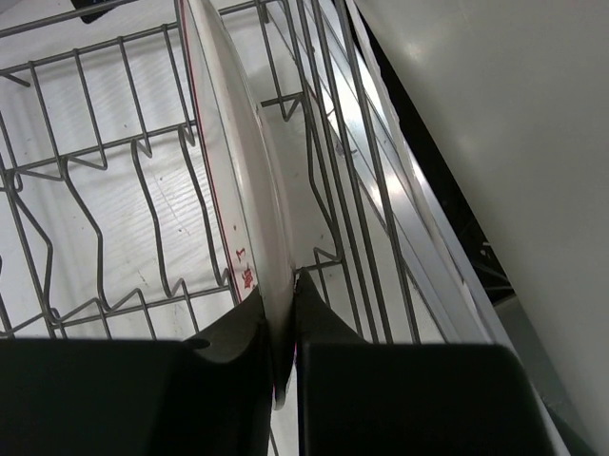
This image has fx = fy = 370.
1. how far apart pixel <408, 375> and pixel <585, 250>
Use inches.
11.4 in
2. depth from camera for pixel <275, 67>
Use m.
0.254 m
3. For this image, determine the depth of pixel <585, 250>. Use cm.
25.5 cm
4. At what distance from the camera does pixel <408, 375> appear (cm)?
3.2 cm
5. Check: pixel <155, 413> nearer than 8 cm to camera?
yes
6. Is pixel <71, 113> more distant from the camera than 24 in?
no
